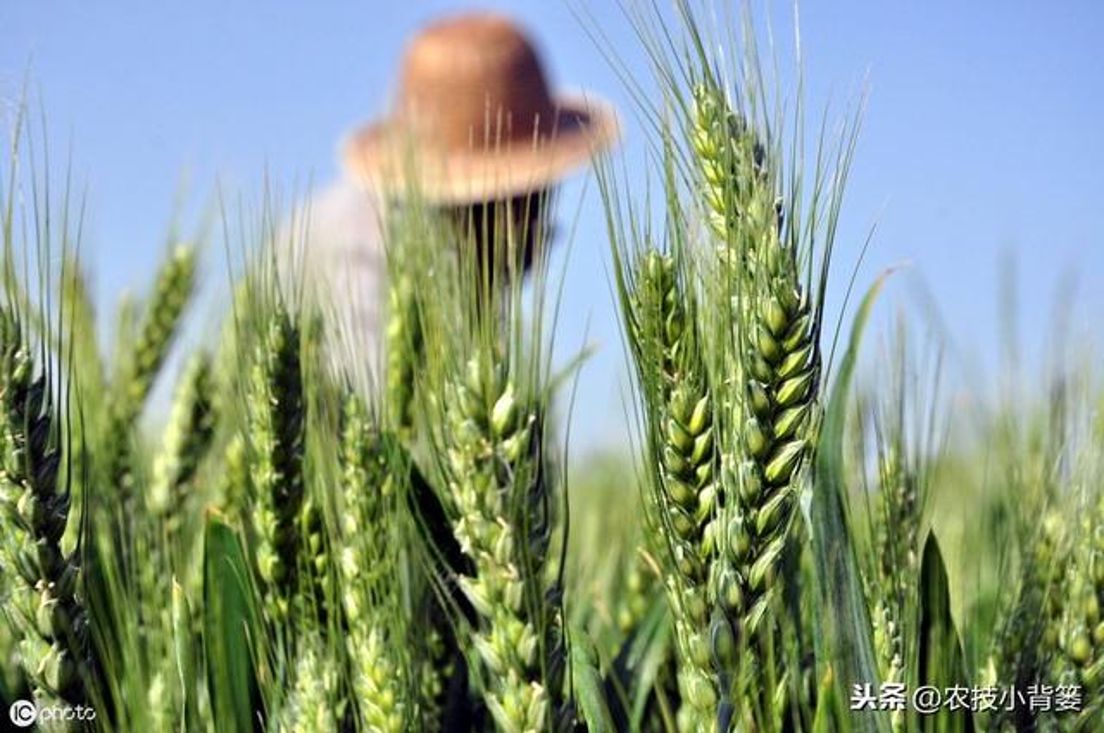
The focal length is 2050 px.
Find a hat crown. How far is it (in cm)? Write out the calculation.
Pixel: (473, 85)
Edge pixels: (401, 75), (551, 97)
Span in the image = sqrt((551 - 401)**2 + (97 - 75)**2) = 152 px
Actual span ~ 20.0 cm
Depth = focal length * actual span / span in the image = 2050 * 20.0 / 152 = 269.7 cm
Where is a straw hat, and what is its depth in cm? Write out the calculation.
Pixel: (478, 118)
Edge pixels: (347, 142), (609, 111)
Span in the image = sqrt((609 - 347)**2 + (142 - 111)**2) = 264 px
Actual span ~ 32.3 cm
Depth = focal length * actual span / span in the image = 2050 * 32.3 / 264 = 250.8 cm
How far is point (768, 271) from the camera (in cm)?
100.2
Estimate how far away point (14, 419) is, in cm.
106.2
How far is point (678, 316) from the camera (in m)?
1.03
